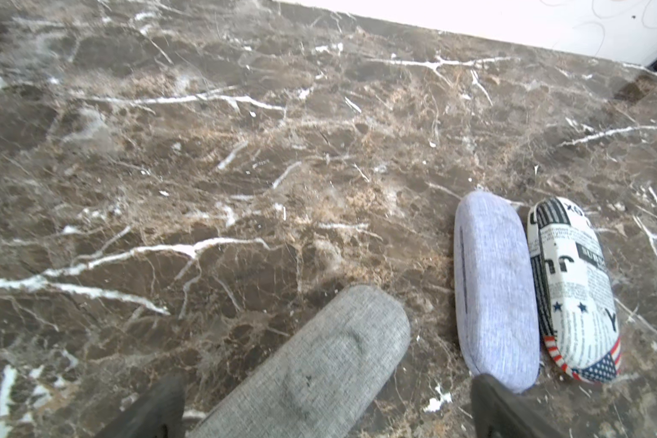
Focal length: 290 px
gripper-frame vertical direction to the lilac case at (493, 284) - Down.
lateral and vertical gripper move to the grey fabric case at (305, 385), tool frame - Left by 1 cm, down by 7 cm.
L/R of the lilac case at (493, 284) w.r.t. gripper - Right.
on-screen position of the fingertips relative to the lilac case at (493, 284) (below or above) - Below.
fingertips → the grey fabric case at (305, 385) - 9 cm.
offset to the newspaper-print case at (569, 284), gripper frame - Right by 20 cm, down by 6 cm, forward by 13 cm.
